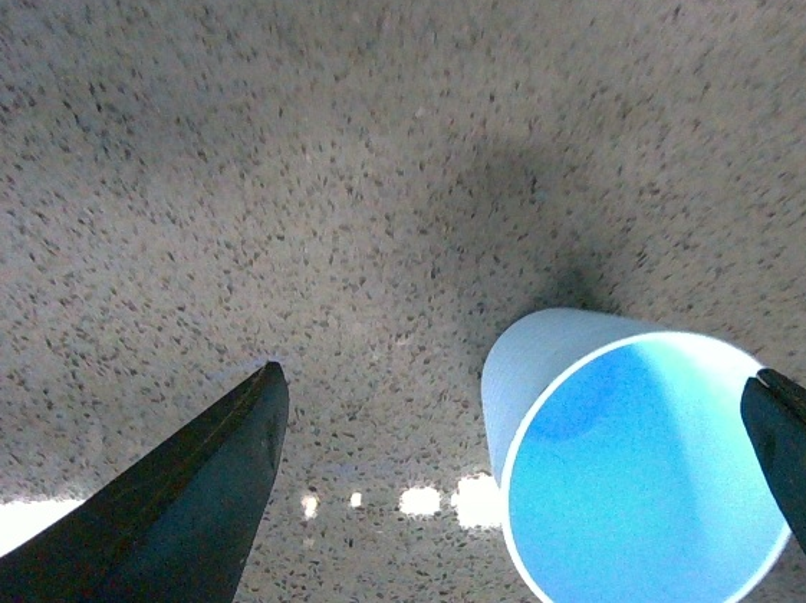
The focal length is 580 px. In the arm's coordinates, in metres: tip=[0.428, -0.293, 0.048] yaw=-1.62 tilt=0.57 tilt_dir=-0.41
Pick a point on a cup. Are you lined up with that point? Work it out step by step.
Cup: at (637, 498)
Where the gripper would land: (410, 325)
Error right in the image ≈ 0.063 m
Error up in the image ≈ -0.048 m
Image right, in the arm's axes = (cos(yaw), sin(yaw)) = (cos(-1.62), sin(-1.62)) = (-0.049, -0.999)
Image up, in the arm's axes = (-sin(yaw), cos(yaw)) = (0.999, -0.049)
Move = error right × image right + error up × image up = 0.063 × (-0.049, -0.999) + (-0.048) × (0.999, -0.049) = (-0.051, -0.061) m
New position = tip + move = (0.428, -0.293) + (-0.051, -0.061) = (0.377, -0.354) m
Distance to move = √((-0.051)² + (-0.061)²) = 0.080 m
Lined up (within 0.02 m)? 0.080 ≥ 0.02, so no
